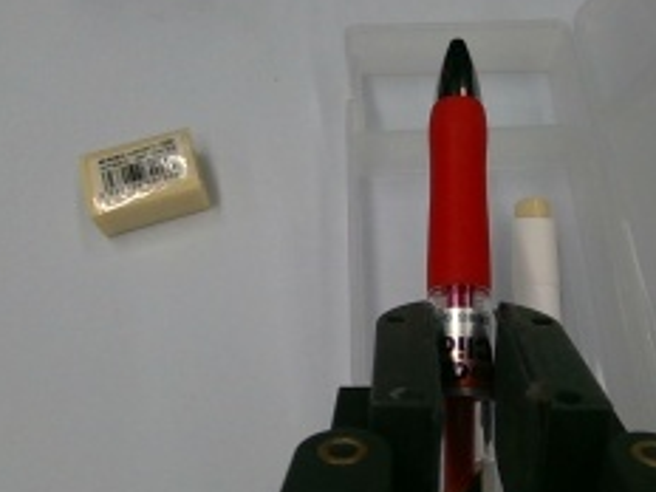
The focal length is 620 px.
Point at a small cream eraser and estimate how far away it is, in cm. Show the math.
Pixel: (139, 173)
Edges: (87, 198), (198, 167)
Size in the image = √((198 − 87)² + (198 − 167)²) = 115 px
True size ≈ 3.2 cm
Distance = focal length × true size / size in the image = 620 × 3.2 / 115 = 17.3 cm
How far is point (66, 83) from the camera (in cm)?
20.7
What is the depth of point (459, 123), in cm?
10.3
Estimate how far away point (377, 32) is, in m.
0.21
